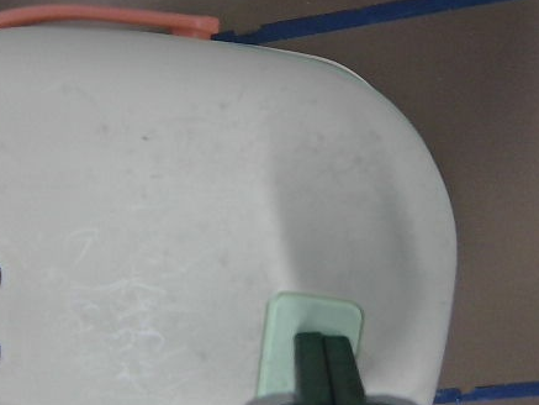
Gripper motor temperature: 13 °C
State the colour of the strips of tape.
The strips of tape are blue.
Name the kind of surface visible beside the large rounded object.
A plain brown surface
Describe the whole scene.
A large white object with a rounded edge and some scuff marks fills most of the view, with a pale green rounded rectangle on it near the dark gripper tips. An orange-red bar is at the top left, and the brown surface beyond has strips of blue tape.
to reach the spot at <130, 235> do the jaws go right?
no
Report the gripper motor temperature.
The gripper motor temperature is 13 °C.
